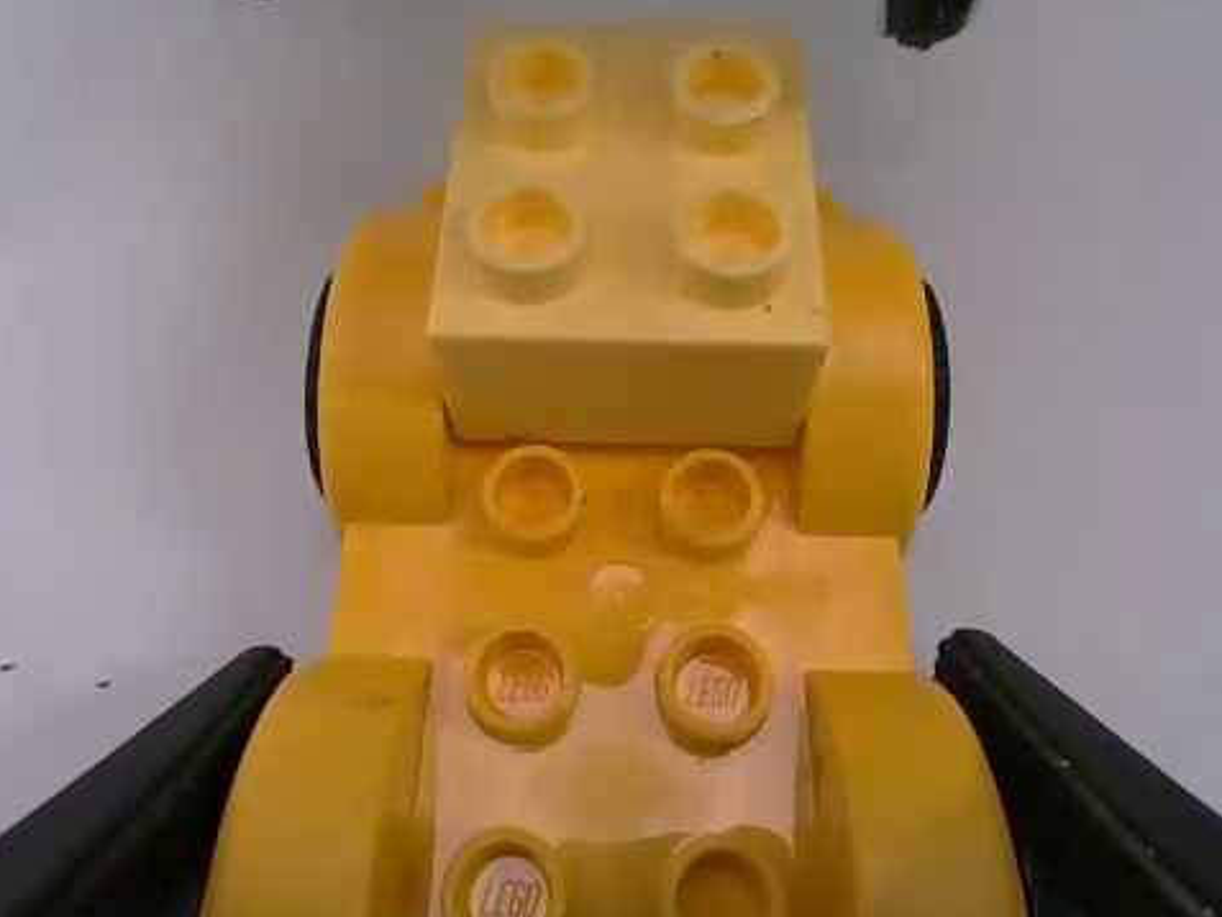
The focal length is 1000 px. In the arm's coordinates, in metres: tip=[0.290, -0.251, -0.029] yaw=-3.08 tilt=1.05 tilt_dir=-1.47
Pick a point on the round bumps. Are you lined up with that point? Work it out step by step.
Round bumps: at (716, 690)
Going straight down, the gripper lands at: (613, 697)
Gap right in the picture ≈ 0.009 m
Gap up in the picture ≈ -0.002 m
Picture right, in the arm's axes = (cos(yaw), sin(yaw)) = (cos(-3.08), sin(-3.08)) = (-0.998, -0.062)
Picture up, in the arm's axes = (-sin(yaw), cos(yaw)) = (0.062, -0.998)
Move = gap right × picture right + gap up × picture up = 0.009 × (-0.998, -0.062) + (-0.002) × (0.062, -0.998) = (-0.009, 0.001) m
Target = tip + move = (0.290, -0.251) + (-0.009, 0.001) = (0.281, -0.250) m
Length of the move = √((-0.009)² + 0.001²) = 0.009 m
Lined up (within 0.02 m)? 0.009 < 0.02, so yes
